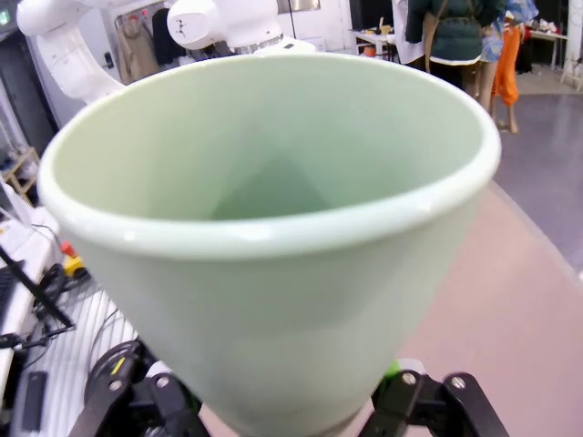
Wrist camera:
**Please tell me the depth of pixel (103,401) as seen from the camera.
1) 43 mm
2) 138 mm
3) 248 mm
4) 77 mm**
4

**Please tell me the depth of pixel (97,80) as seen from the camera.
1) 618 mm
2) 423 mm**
1

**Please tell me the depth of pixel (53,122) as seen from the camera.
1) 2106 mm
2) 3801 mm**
2

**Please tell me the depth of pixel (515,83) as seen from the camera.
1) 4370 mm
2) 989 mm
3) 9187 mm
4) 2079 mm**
4

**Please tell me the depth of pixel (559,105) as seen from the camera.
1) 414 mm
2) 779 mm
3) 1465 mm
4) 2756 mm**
4

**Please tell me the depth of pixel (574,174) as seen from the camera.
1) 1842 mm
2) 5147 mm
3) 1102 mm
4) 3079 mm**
1

